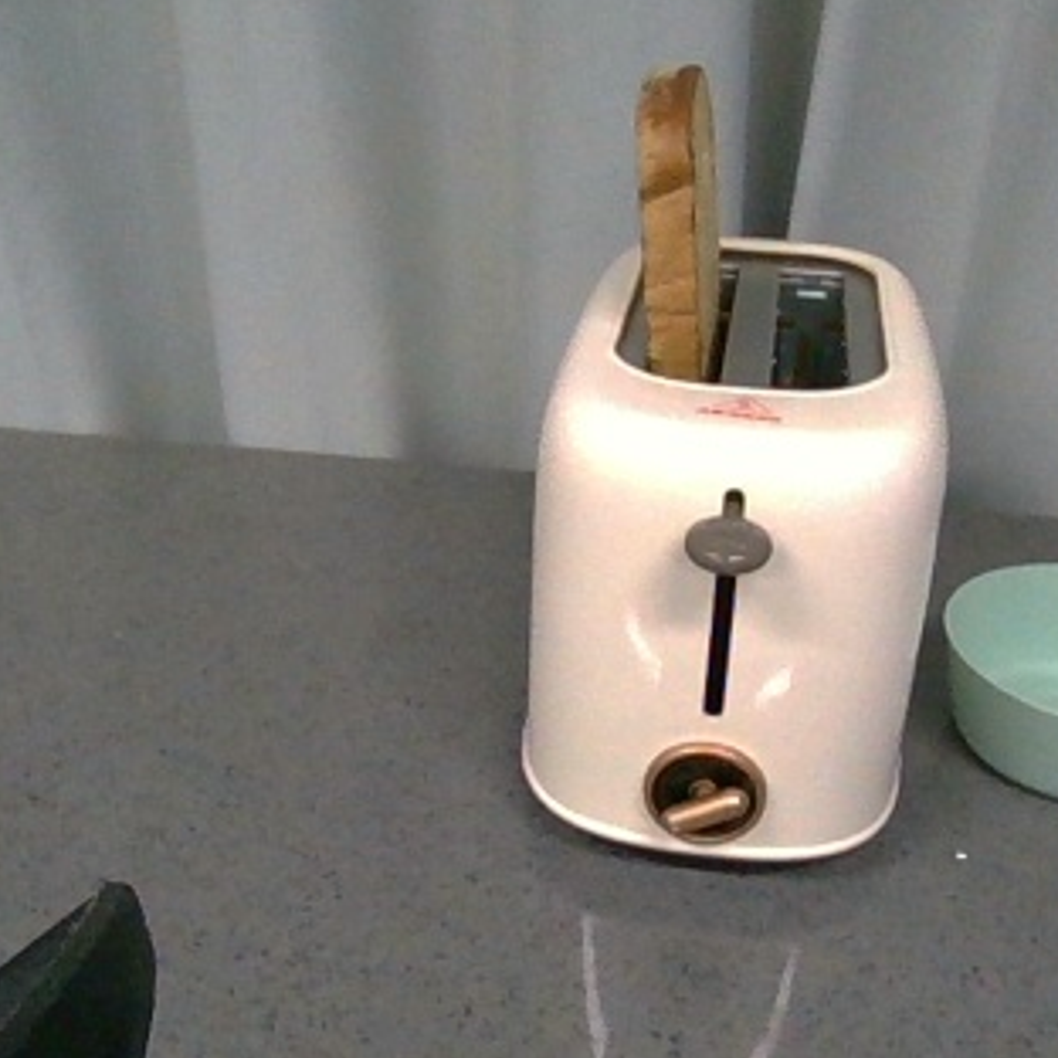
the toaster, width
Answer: Approx. 4.7 inches
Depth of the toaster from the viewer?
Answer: Approx. 14.6 inches
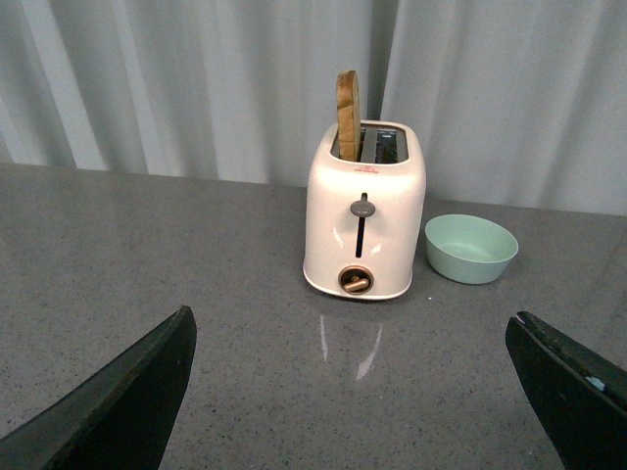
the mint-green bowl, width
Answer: Approx. 4.4 inches
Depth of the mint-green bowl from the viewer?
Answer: Approx. 22.2 inches
